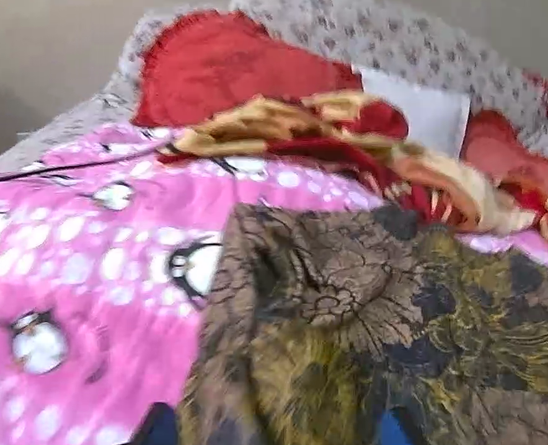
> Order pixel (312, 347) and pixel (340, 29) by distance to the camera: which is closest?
pixel (312, 347)
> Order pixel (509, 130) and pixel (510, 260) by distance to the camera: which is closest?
pixel (510, 260)
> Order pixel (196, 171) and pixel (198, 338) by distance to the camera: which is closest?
pixel (198, 338)
